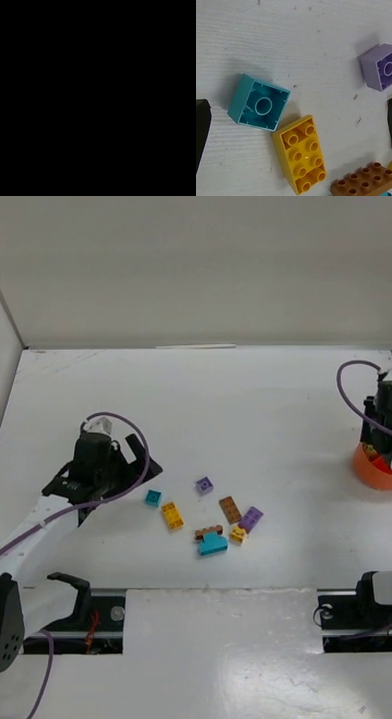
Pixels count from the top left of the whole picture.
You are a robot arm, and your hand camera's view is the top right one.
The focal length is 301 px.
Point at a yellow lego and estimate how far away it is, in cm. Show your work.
Location: (302, 153)
Endpoints: (280, 163), (320, 149)
Size in pixels = sqrt((320 - 280)**2 + (163 - 149)**2) = 42 px
Actual size ~ 3.5 cm
Depth = focal length * actual size / size in pixels = 301 * 3.5 / 42 = 25.1 cm
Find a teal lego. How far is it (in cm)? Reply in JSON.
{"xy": [259, 103], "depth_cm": 21.2}
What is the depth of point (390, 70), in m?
0.273
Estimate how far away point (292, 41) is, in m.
0.232
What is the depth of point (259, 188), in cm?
24.6
